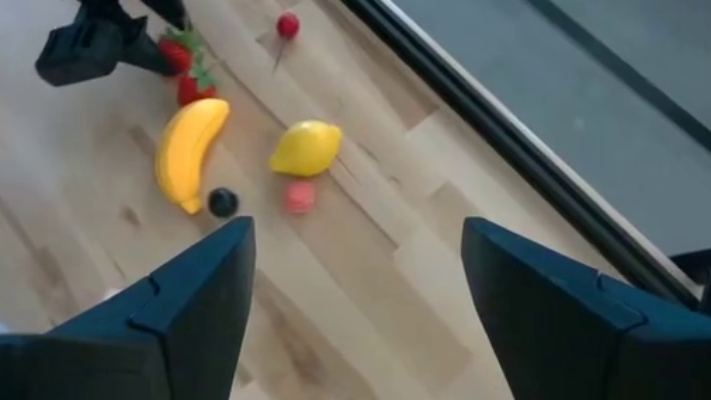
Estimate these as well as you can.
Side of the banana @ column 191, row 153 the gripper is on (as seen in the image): right
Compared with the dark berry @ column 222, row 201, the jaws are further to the right in the image.
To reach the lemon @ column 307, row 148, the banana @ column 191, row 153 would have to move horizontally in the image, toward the right.
